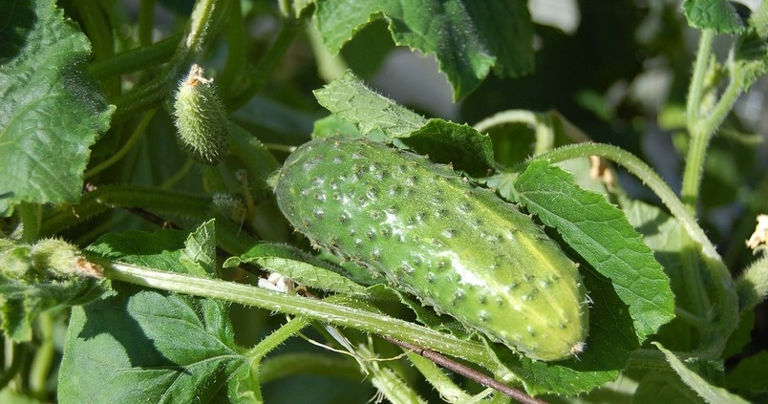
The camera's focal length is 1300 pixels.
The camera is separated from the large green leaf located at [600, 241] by 39 centimetres.
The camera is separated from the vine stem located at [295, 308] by 38 centimetres.
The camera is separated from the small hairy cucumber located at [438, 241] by 37 centimetres.
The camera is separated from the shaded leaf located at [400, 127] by 40 centimetres.
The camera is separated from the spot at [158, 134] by 52 centimetres.
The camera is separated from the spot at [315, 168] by 40 centimetres.
